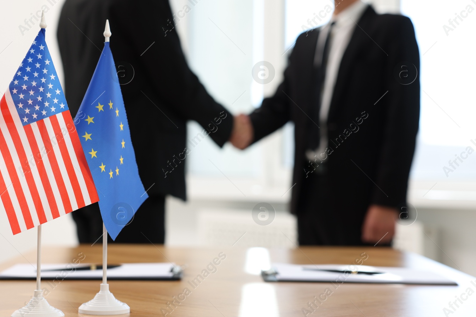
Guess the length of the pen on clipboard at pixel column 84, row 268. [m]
Estimated 0.13 m.

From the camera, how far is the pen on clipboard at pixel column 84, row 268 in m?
I'd say 1.32 m.

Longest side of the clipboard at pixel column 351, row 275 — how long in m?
close to 0.32 m

